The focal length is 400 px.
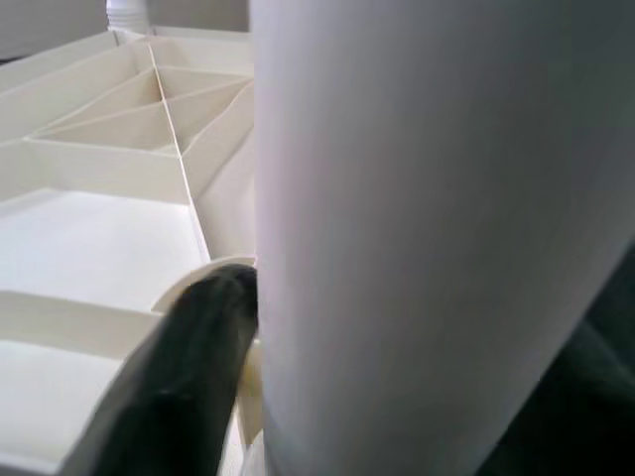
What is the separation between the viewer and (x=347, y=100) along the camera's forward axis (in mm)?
49

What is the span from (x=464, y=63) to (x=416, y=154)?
1.1 cm

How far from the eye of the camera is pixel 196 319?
0.220 feet

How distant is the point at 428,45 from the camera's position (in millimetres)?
43

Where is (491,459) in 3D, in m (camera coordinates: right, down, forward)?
(0.026, 0.034, 0.060)

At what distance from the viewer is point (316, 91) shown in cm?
5.1

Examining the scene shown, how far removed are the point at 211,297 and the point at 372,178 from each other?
38 mm

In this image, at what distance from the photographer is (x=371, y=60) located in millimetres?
46

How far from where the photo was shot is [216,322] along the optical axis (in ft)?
0.222

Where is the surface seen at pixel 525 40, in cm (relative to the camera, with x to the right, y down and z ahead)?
(2.1, -1.9, 4.0)

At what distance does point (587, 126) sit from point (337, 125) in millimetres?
28

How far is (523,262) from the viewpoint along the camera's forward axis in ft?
0.172

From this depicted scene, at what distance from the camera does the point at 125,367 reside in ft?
0.208

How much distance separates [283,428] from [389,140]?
0.159 feet

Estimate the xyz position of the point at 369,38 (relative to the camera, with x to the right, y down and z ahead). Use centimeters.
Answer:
(0.6, -2.2, 4.5)

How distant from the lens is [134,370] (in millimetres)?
62
